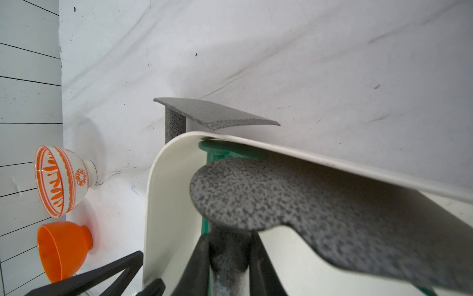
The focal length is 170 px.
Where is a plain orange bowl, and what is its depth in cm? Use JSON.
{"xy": [61, 251], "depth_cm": 29.1}
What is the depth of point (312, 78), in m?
0.140
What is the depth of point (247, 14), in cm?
16.0
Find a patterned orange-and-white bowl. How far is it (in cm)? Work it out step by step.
Pixel: (61, 179)
Endpoints: (65, 149), (66, 212)
Size in pixels = sqrt((66 - 65)**2 + (212 - 149)**2) = 63 px
Actual size ~ 9.7 cm
Distance = focal length * actual size / size in pixels = 170 * 9.7 / 63 = 26.2 cm
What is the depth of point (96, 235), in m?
0.337
